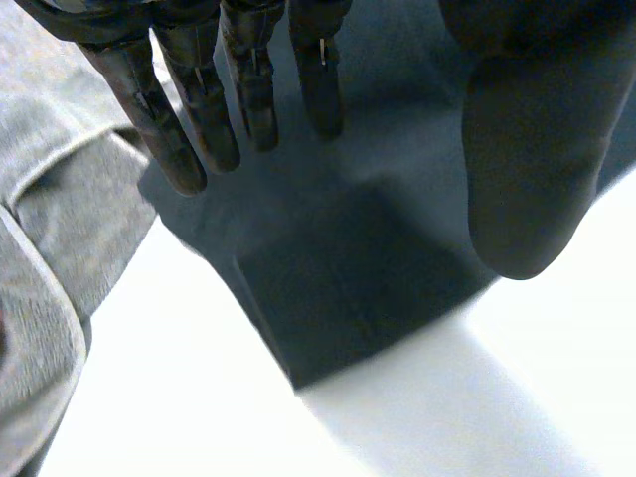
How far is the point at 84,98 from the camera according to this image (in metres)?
0.396

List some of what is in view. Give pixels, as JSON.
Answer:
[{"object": "cloth", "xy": [348, 267]}]

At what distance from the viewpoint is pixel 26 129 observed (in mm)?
340

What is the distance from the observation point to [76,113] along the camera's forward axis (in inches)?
14.06

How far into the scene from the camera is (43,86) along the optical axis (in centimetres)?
57.5

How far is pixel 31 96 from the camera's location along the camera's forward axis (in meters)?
0.361

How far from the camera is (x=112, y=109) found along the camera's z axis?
380 millimetres

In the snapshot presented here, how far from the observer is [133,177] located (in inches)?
13.81
